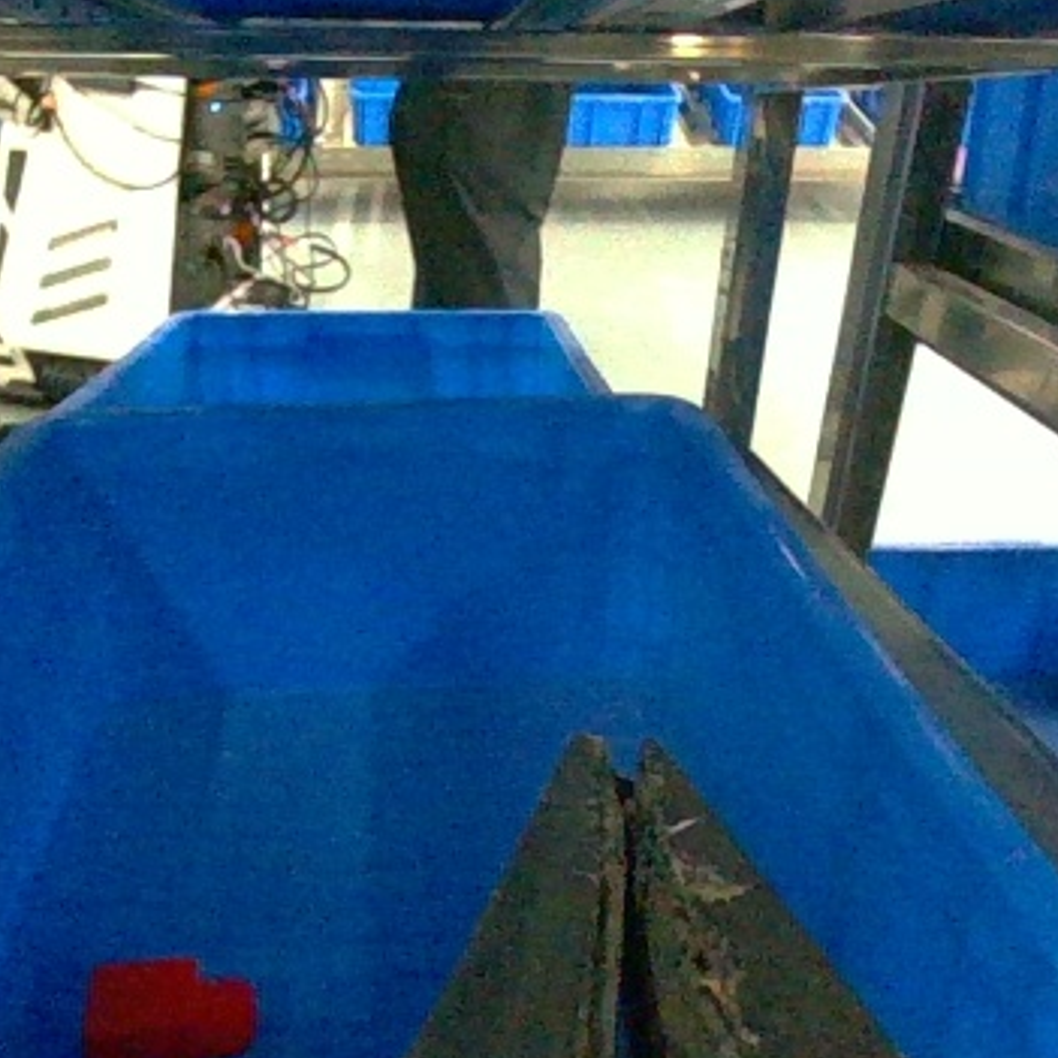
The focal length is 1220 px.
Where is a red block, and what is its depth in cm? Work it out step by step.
Position in the image: (170, 1020)
Opposite edges: (82, 1028), (256, 1019)
Size in pixels = sqrt((256 - 82)^2 + (1028 - 1019)^2) = 174 px
True size: about 5.8 cm
Depth = focal length * true size / size in pixels = 1220 * 5.8 / 174 = 40.7 cm
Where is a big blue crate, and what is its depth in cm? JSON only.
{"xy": [950, 975], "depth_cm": 30.2}
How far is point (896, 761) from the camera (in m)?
0.34
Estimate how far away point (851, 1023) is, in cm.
7.2
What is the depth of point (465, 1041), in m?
0.07
